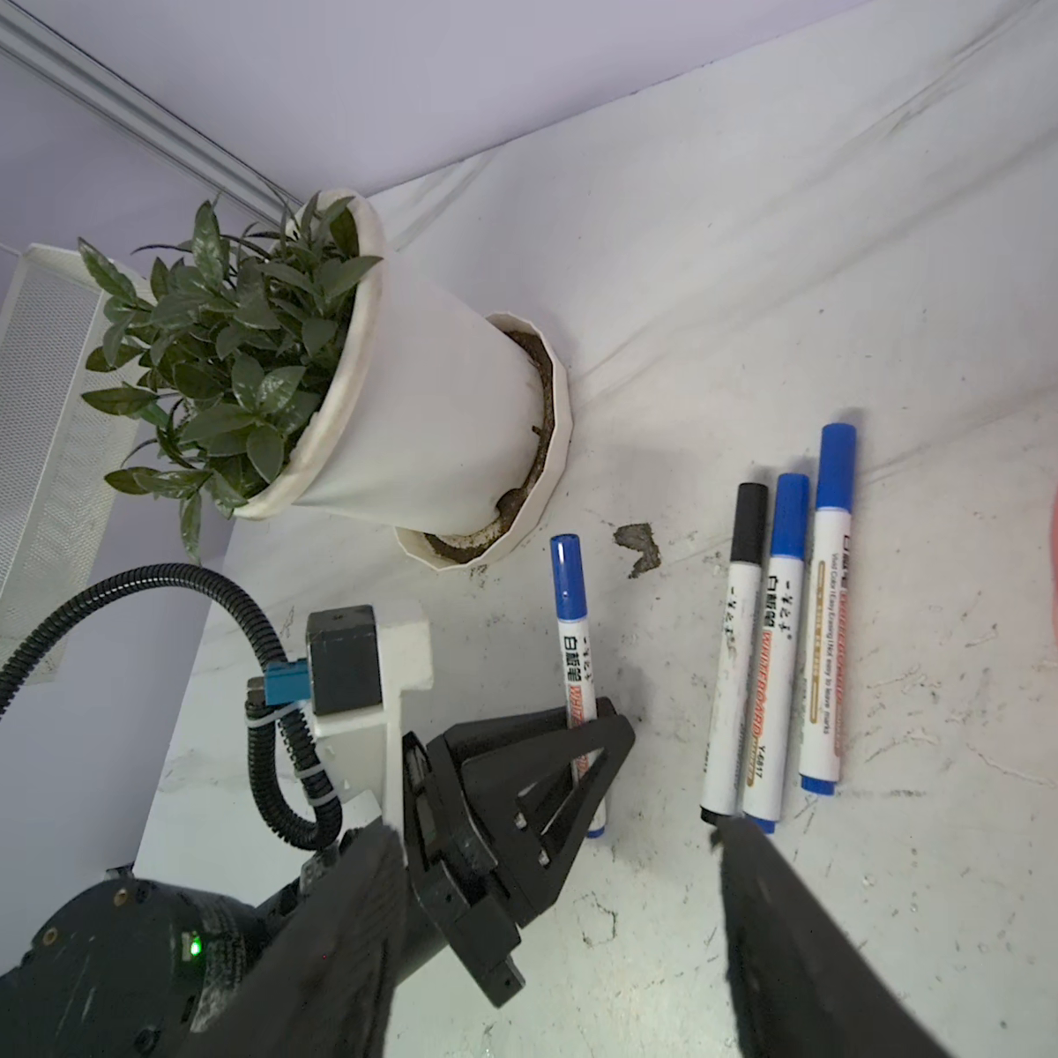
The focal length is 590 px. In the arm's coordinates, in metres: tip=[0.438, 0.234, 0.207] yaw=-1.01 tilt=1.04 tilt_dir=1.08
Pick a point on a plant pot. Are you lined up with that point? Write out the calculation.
Plant pot: pixel (418, 443)
Spot straight below the gripper: (853, 799)
Error right in the image: about -0.142 m
Error up in the image: about 0.147 m
Image right, in the arm's axes = (cos(yaw), sin(yaw)) = (cos(-1.01), sin(-1.01)) = (0.532, -0.847)
Image up, in the arm's axes = (-sin(yaw), cos(yaw)) = (0.847, 0.532)
Move = error right * image right + error up * image up = -0.142 * (0.532, -0.847) + 0.147 * (0.847, 0.532) = (0.049, 0.198) m
Target = tip + move = (0.438, 0.234) + (0.049, 0.198) = (0.487, 0.432) m
Length of the move = sqrt(0.049^2 + 0.198^2) = 0.204 m
Lined up (within 0.02 m)? 0.204 >= 0.02, so no
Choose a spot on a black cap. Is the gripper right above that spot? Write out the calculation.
Black cap: pixel (753, 494)
Spot straight below the gripper: (853, 799)
Error right in the image: about -0.016 m
Error up in the image: about 0.117 m
Image right, in the arm's axes = (cos(yaw), sin(yaw)) = (cos(-1.01), sin(-1.01)) = (0.532, -0.847)
Image up, in the arm's axes = (-sin(yaw), cos(yaw)) = (0.847, 0.532)
Move = error right * image right + error up * image up = -0.016 * (0.532, -0.847) + 0.117 * (0.847, 0.532) = (0.091, 0.076) m
Target = tip + move = (0.438, 0.234) + (0.091, 0.076) = (0.529, 0.310) m
Length of the move = sqrt(0.091^2 + 0.076^2) = 0.119 m
Lined up (within 0.02 m)? 0.119 >= 0.02, so no
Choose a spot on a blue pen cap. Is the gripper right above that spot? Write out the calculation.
Blue pen cap: pixel (565, 545)
Spot straight below the gripper: (853, 799)
Error right in the image: about -0.082 m
Error up in the image: about 0.095 m
Image right, in the arm's axes = (cos(yaw), sin(yaw)) = (cos(-1.01), sin(-1.01)) = (0.532, -0.847)
Image up, in the arm's axes = (-sin(yaw), cos(yaw)) = (0.847, 0.532)
Move = error right * image right + error up * image up = -0.082 * (0.532, -0.847) + 0.095 * (0.847, 0.532) = (0.037, 0.120) m
Target = tip + move = (0.438, 0.234) + (0.037, 0.120) = (0.475, 0.354) m
Length of the move = sqrt(0.037^2 + 0.120^2) = 0.126 m
Lined up (within 0.02 m)? 0.126 >= 0.02, so no
